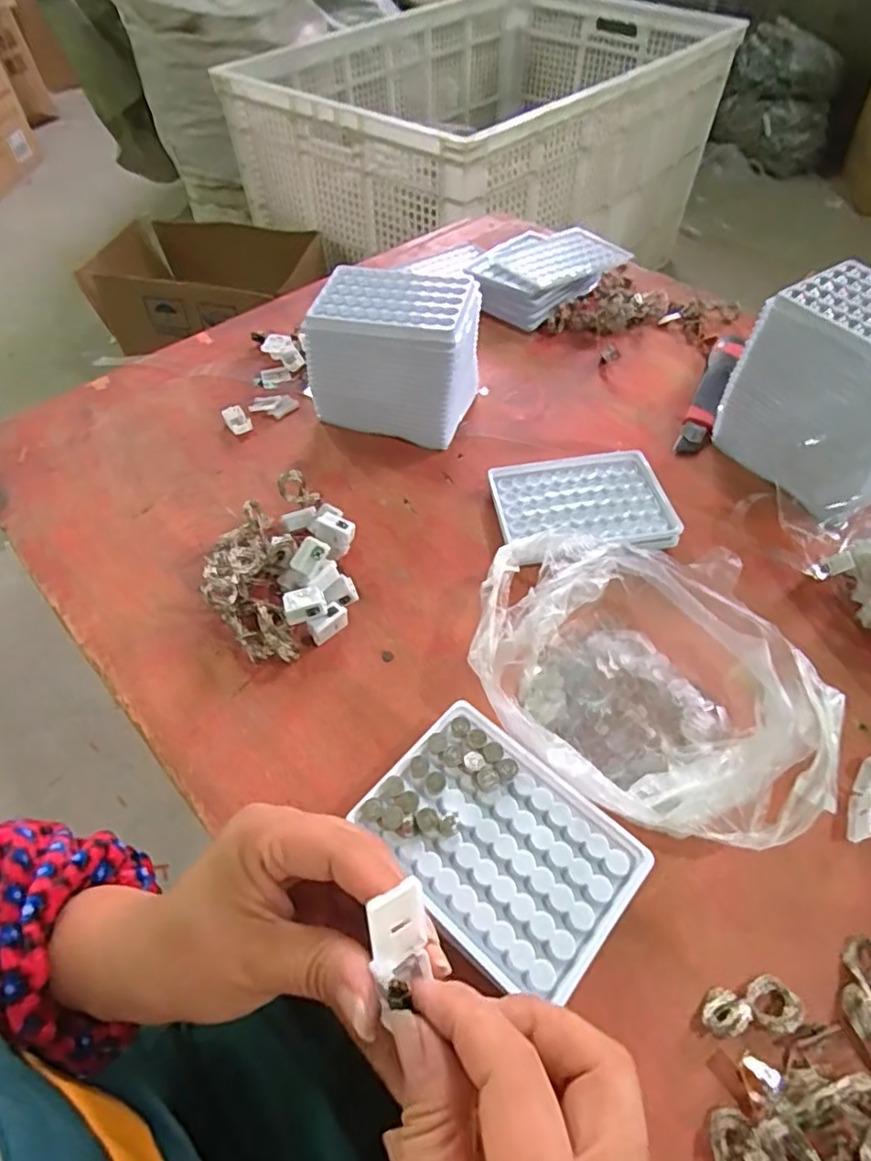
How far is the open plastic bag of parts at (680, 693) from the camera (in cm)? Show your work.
Opposite edges: (486, 697), (845, 697)
Actual size ≈ 21.4 cm
Size in pixels = 845 − 486 = 359 px
Focal length ≈ 600 px
Depth = focal length × actual size ÷ size in pixels = 600 × 21.4 ÷ 359 = 35.8 cm
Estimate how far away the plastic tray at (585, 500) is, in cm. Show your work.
Opposite edges: (493, 503), (671, 503)
Actual size ≈ 14.1 cm
Size in pixels = 671 − 493 = 178 px
Depth = focal length × actual size ÷ size in pixels = 600 × 14.1 ÷ 178 = 47.5 cm
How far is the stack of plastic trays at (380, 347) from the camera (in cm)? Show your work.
Opposite edges: (391, 268), (391, 438)
Actual size ≈ 14.9 cm
Size in pixels = 438 − 268 = 170 px
Depth = focal length × actual size ÷ size in pixels = 600 × 14.9 ÷ 170 = 52.6 cm
